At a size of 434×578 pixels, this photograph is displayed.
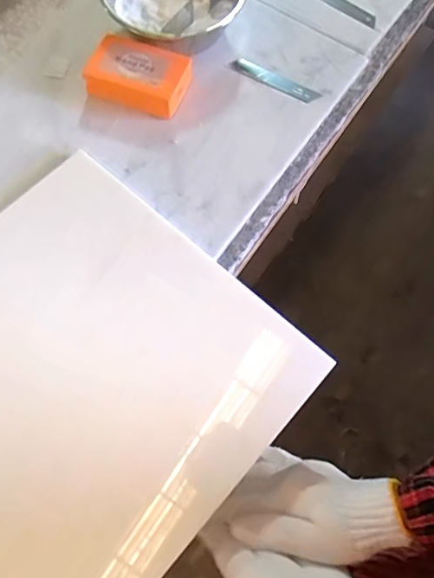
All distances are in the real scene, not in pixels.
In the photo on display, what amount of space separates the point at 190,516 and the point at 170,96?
0.373m

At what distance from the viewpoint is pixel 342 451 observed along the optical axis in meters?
1.154

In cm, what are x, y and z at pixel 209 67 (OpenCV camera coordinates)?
(-0.8, -23.8, 51.5)

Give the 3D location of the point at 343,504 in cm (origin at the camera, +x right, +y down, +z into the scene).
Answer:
(9.8, 16.7, 38.3)

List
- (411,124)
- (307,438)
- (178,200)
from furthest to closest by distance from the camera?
(411,124) > (307,438) > (178,200)

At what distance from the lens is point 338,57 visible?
529 millimetres

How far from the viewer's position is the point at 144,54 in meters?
0.484

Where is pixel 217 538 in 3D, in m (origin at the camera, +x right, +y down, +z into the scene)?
(0.001, 0.199, 0.394)

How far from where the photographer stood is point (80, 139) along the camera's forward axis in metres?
0.479

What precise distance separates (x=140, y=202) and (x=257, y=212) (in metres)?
0.110

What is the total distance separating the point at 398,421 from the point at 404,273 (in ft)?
1.286

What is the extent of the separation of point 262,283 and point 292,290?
0.087 metres

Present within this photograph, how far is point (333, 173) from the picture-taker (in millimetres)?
1114

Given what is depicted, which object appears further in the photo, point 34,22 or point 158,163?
point 34,22

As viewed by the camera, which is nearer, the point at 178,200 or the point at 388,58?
the point at 178,200

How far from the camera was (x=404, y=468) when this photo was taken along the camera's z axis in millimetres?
1147

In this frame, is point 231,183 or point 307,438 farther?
point 307,438

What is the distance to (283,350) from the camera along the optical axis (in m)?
0.402

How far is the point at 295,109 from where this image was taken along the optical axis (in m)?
0.503

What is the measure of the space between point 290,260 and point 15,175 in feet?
3.150

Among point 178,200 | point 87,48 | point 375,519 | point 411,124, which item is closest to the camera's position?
point 375,519

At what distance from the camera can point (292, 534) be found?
377 mm

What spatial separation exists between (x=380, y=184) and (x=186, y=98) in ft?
3.407
